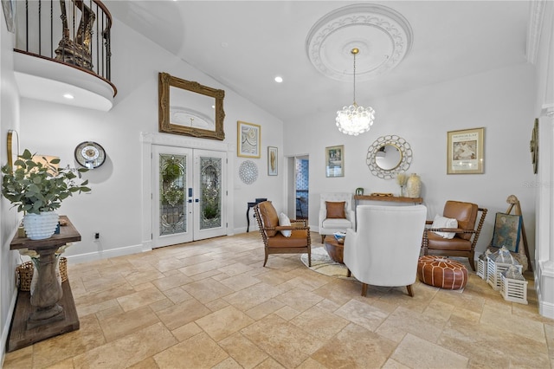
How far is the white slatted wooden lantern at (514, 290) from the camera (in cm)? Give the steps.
Opposite edges: (502, 277), (526, 304)
Actual size ≈ 40.4 cm
Size in pixels = √((526 − 502)² + (304 − 277)²) = 36 px
Focal length ≈ 250 px
Depth = focal length × actual size ÷ size in pixels = 250 × 40.4 ÷ 36 = 280.6 cm
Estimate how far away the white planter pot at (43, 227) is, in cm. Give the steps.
Opposite edges: (23, 223), (58, 223)
Actual size ≈ 29.5 cm
Size in pixels = 58 − 23 = 35 px
Depth = focal length × actual size ÷ size in pixels = 250 × 29.5 ÷ 35 = 210.7 cm
